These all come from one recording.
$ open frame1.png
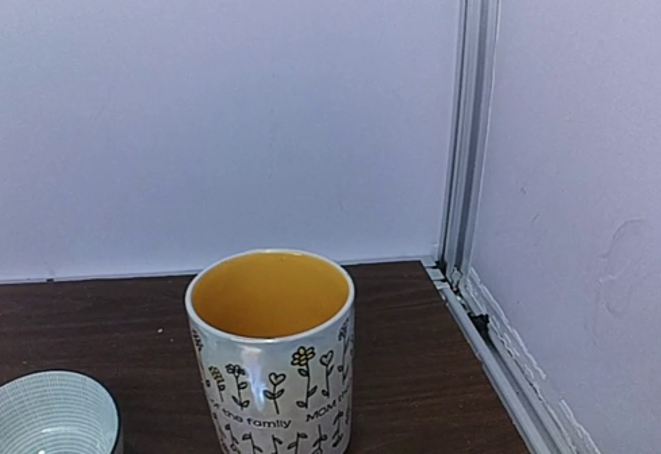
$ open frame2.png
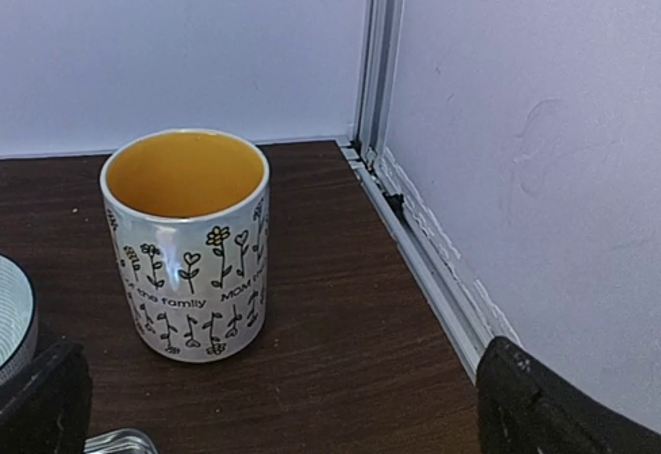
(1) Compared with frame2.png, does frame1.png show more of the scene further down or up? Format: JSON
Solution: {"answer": "up"}
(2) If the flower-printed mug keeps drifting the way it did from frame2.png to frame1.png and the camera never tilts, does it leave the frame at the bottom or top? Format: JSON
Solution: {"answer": "bottom"}
